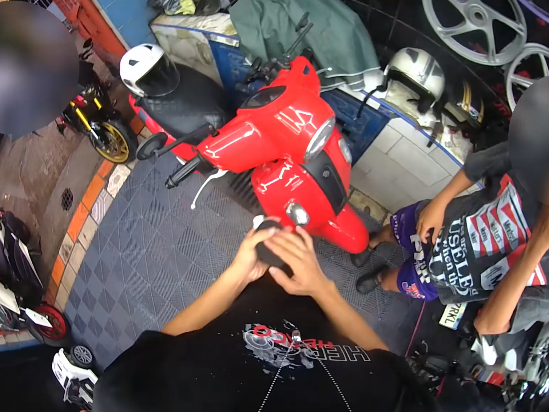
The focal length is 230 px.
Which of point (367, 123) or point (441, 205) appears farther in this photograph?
point (367, 123)

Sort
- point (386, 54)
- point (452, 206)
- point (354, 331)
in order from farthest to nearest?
point (386, 54) > point (452, 206) > point (354, 331)

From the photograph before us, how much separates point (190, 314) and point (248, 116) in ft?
1.547

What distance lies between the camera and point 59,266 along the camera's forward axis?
63.99 inches

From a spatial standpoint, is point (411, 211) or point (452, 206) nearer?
point (452, 206)

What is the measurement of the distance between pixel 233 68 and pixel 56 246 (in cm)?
273.4

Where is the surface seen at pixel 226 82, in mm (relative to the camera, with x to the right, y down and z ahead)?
(-315, -839, 1340)

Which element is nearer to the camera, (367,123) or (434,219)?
(434,219)

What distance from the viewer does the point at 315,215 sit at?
39.85 inches

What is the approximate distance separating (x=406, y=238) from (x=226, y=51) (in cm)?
131.2

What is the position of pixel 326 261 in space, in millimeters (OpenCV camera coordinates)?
(361, 382, 1485)

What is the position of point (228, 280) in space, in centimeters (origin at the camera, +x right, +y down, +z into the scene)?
(-9.0, 14.7, 42.2)

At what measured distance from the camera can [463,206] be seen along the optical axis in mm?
489

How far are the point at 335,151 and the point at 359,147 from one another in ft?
1.854

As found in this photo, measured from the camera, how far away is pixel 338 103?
38.74 inches

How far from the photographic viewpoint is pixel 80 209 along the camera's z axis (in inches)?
66.74

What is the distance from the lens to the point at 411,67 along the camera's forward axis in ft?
1.915

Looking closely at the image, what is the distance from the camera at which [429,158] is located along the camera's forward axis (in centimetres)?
80.9

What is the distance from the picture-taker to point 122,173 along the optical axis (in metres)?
1.705

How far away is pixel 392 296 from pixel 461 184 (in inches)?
44.70

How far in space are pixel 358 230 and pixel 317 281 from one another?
64.7 cm

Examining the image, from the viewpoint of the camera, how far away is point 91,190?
5.638 feet

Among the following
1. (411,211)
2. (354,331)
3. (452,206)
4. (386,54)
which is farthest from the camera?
(386,54)
